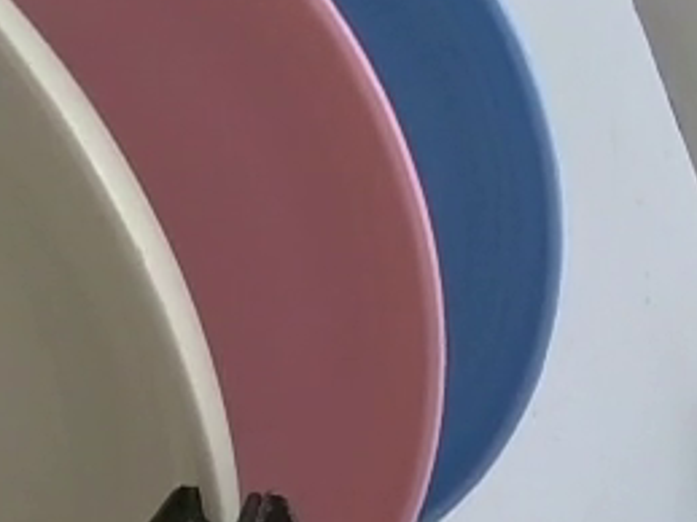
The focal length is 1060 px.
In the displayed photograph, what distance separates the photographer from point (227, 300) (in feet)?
0.669

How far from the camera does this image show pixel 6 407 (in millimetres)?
159

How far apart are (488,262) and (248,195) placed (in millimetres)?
64

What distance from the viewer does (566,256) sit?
699 millimetres

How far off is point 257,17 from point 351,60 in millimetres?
19

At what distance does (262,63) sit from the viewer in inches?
7.24

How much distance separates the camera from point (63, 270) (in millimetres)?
145

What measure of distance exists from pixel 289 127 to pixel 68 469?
0.069 meters

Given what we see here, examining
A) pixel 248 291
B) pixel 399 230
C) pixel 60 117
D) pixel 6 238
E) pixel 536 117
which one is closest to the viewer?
pixel 60 117

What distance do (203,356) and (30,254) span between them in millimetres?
34

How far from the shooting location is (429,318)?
18.1 centimetres

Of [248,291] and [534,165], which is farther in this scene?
[534,165]

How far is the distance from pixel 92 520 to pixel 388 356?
59mm

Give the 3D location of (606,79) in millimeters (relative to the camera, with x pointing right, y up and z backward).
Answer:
(192, 134, -832)

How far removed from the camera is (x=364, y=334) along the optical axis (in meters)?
0.189

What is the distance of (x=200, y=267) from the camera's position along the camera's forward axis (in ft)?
0.673

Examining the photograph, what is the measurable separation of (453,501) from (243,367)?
7.4 cm

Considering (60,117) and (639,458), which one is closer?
(60,117)

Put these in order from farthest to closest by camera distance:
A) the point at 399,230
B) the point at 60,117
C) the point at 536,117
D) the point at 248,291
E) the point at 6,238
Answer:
the point at 536,117 > the point at 248,291 > the point at 399,230 > the point at 6,238 > the point at 60,117

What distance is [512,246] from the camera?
0.231 meters

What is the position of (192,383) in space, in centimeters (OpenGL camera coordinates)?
(-1.9, -1.5, -12.9)

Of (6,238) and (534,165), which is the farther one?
(534,165)

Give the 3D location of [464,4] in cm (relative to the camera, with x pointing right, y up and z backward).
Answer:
(2.3, 5.1, -22.4)
